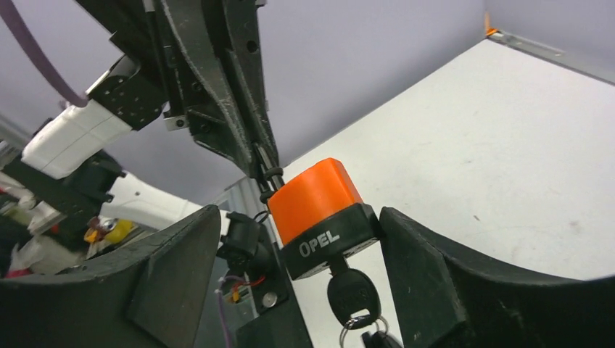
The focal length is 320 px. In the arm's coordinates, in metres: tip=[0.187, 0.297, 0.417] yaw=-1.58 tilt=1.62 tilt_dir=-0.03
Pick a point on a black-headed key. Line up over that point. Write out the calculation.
Black-headed key: at (354, 294)
Spot straight below the gripper: (298, 212)
Offset right in the image ≈ 0.015 m
Offset up in the image ≈ -0.034 m
Image right, in the arm's axes = (cos(yaw), sin(yaw)) = (cos(-1.58), sin(-1.58)) = (-0.009, -1.000)
Image up, in the arm's axes = (-sin(yaw), cos(yaw)) = (1.000, -0.009)
Move = offset right × image right + offset up × image up = 0.015 × (-0.009, -1.000) + (-0.034) × (1.000, -0.009) = (-0.034, -0.015) m
New position = tip + move = (0.187, 0.297) + (-0.034, -0.015) = (0.153, 0.282) m
Distance to move = √((-0.034)² + (-0.015)²) = 0.037 m
Lined up already (within 0.02 m)? 0.037 ≥ 0.02, so no
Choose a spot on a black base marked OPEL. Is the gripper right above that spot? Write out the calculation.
Black base marked OPEL: at (330, 246)
Spot straight below the gripper: (298, 212)
Offset right in the image ≈ 0.013 m
Offset up in the image ≈ -0.020 m
Image right, in the arm's axes = (cos(yaw), sin(yaw)) = (cos(-1.58), sin(-1.58)) = (-0.009, -1.000)
Image up, in the arm's axes = (-sin(yaw), cos(yaw)) = (1.000, -0.009)
Move = offset right × image right + offset up × image up = 0.013 × (-0.009, -1.000) + (-0.020) × (1.000, -0.009) = (-0.020, -0.013) m
New position = tip + move = (0.187, 0.297) + (-0.020, -0.013) = (0.167, 0.284) m
Distance to move = √((-0.020)² + (-0.013)²) = 0.024 m
Lined up (within 0.02 m)? 0.024 ≥ 0.02, so no
